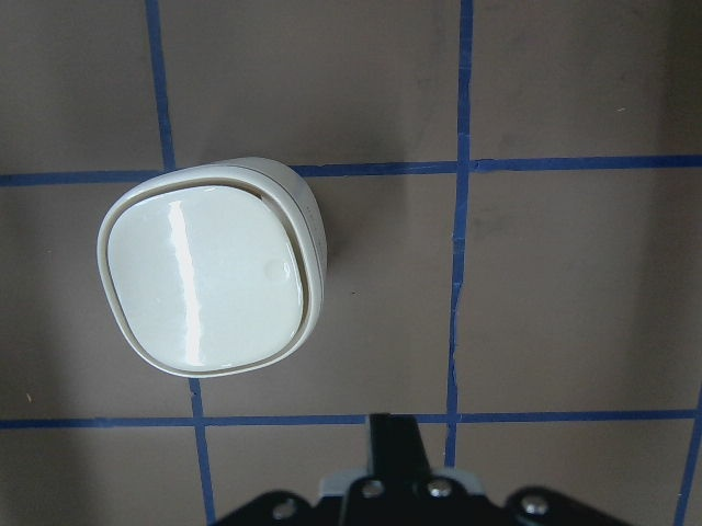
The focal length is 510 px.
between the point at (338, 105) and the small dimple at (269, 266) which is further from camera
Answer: point at (338, 105)
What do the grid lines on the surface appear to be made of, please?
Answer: Strips of adhesive tape
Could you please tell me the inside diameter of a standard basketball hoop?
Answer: 18 inches (about 46 cm)
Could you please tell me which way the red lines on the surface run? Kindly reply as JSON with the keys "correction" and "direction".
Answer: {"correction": "The lines are blue, not red.", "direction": "Some run across the photo and others run roughly up and down, forming a grid."}
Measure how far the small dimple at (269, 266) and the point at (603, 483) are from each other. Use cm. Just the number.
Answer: 42.4
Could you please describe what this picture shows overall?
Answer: A white, glossy object with a rounded, squarish outline sits on a brownish surface marked with a grid of lines. Part of a dark gripper with metal screws shows at the bottom edge, out of focus. Nothing else of note is resting on the surface.
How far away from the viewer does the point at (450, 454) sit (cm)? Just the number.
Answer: 49.7
